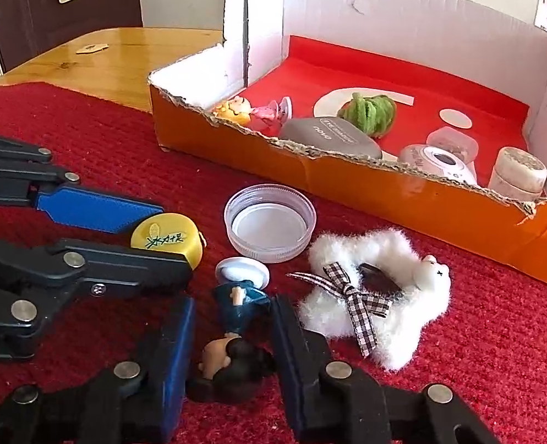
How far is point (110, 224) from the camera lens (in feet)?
0.452

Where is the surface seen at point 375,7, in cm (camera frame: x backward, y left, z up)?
(-26.3, -10.2, 19.9)

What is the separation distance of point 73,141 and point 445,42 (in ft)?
1.074

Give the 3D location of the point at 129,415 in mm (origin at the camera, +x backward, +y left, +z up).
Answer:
(-61, 30, -43)

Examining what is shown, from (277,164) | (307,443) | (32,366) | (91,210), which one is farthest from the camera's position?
(277,164)

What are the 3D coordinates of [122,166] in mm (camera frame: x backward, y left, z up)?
(-188, 90, 34)

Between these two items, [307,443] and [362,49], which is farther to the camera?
[362,49]

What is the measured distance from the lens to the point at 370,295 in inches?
4.56

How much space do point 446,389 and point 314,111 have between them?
21.5cm

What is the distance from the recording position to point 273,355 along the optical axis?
0.308 feet

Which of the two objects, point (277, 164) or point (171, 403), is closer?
point (171, 403)

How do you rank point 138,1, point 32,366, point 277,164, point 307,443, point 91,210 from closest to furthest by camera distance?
point 307,443 < point 32,366 < point 91,210 < point 277,164 < point 138,1

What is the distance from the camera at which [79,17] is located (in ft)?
3.491

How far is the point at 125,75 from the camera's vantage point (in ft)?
1.028

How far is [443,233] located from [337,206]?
5.6 centimetres

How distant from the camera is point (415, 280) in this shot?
4.73 inches

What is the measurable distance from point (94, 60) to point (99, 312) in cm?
38.7

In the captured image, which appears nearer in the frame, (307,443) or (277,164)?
(307,443)

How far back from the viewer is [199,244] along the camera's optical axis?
0.135 metres

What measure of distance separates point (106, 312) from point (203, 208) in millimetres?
70

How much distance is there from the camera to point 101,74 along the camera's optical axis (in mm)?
320

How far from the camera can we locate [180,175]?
0.183 meters

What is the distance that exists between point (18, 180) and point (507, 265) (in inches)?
9.29
